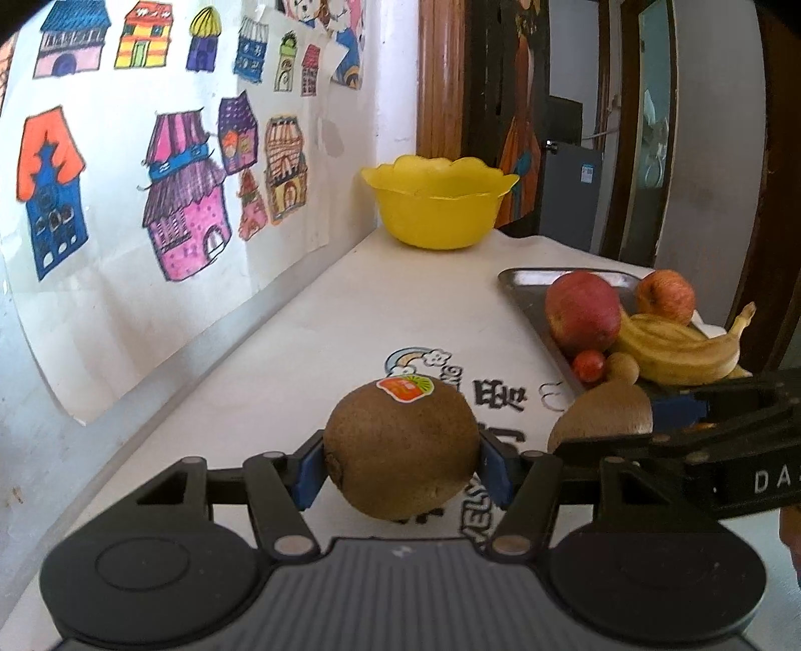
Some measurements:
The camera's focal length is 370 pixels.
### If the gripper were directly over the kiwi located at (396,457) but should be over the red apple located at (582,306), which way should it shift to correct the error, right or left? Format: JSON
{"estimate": "right"}

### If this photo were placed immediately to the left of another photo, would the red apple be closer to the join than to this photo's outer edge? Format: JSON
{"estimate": "yes"}

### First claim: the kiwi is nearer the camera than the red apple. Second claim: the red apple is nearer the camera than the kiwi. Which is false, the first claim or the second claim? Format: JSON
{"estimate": "the second claim"}

